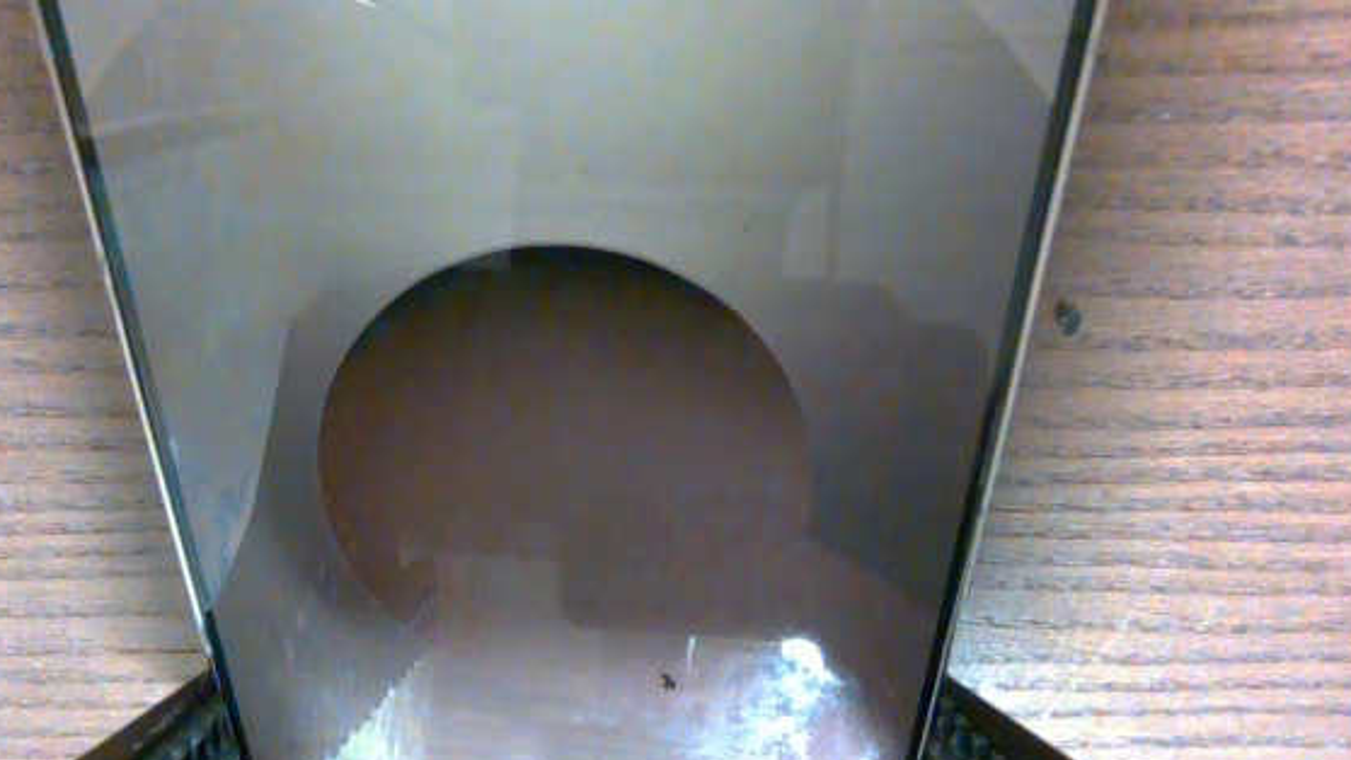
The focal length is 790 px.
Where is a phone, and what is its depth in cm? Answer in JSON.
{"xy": [575, 265], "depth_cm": 6.8}
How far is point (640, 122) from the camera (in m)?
0.063
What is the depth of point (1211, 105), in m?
0.067
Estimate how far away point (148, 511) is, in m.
0.086
